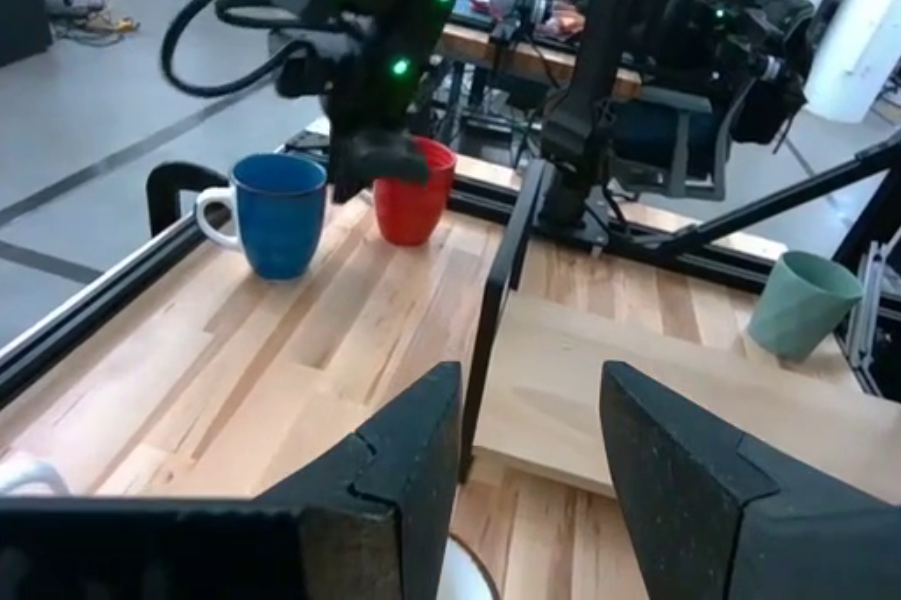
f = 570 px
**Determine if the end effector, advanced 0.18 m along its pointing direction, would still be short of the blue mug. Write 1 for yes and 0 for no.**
1

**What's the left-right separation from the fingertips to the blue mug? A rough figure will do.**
0.20 m to the left

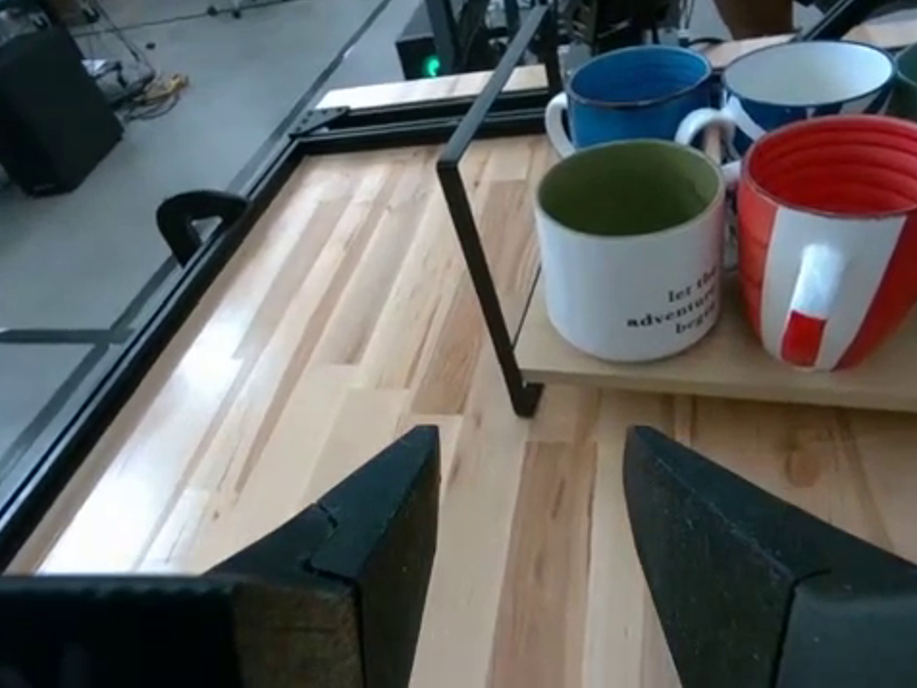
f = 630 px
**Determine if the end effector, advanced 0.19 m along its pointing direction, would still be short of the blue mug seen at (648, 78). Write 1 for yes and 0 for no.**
1

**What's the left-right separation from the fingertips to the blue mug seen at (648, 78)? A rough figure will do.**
0.09 m to the right

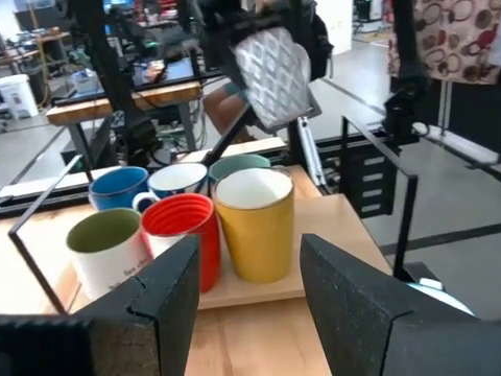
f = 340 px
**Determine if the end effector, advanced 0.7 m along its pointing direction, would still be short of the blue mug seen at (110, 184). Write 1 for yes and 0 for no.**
0

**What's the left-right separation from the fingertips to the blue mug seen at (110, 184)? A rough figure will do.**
0.18 m to the left

